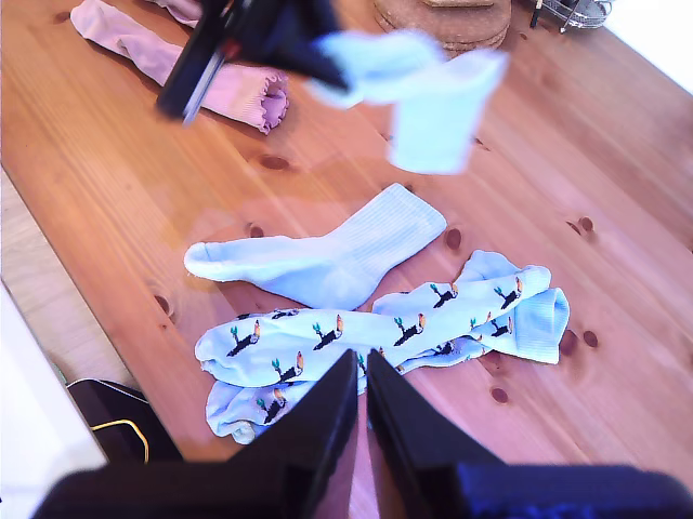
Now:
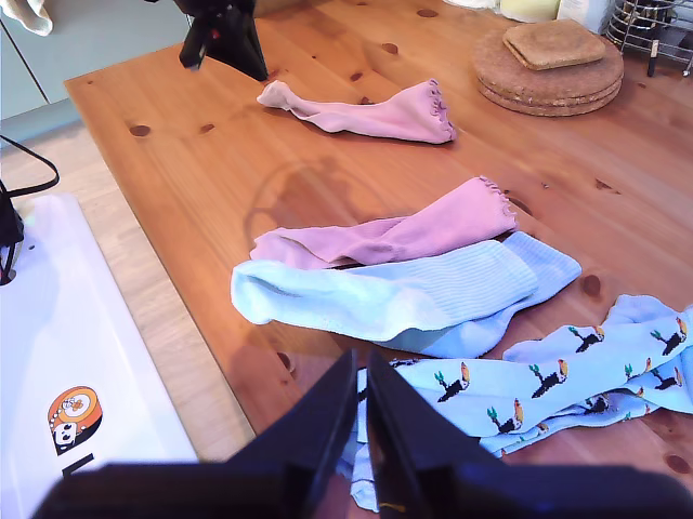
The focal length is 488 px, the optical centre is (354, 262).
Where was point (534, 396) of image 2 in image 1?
[396, 344]
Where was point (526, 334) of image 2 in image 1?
[396, 283]
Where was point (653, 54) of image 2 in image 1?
[538, 5]
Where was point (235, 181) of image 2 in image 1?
[100, 91]
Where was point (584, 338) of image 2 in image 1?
[441, 295]
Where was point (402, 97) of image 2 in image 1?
hidden
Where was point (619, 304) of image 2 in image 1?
[474, 259]
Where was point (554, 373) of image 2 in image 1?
[414, 326]
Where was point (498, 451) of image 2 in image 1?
[361, 389]
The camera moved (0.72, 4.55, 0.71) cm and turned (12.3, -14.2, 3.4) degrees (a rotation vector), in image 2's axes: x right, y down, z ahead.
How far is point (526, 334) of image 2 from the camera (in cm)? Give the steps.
Same point in image 1: (396, 283)
Lens distortion: small
With the camera's turn undone = (396, 283) rotated by (-12.3, 14.2, -3.4) degrees = (532, 389)
Shift in y = 389 - 334 = 55 px
Pixels from centre = 389 - 262 = 127 px
Depth = (focal length × move down - pixels from centre × move ahead) / shift = (488 × 4.55 - 127 × 0.71) / 55 = (2220.4 - 90.17) / 55 = 2130.23 / 55 = 38.7 cm
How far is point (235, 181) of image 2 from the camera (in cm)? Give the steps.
Same point in image 1: (100, 91)
Lens distortion: small
With the camera's turn undone = (100, 91) rotated by (-12.3, 14.2, -3.4) degrees = (241, 222)
Shift in y = 222 - 181 = 41 px
Pixels from centre = 222 - 262 = -40 px
Depth = (focal length × move down - pixels from centre × move ahead) / shift = (488 × 4.55 - (-40) × 0.71) / 41 = (2220.4 - (-28.4)) / 41 = 2248.8 / 41 = 54.8 cm
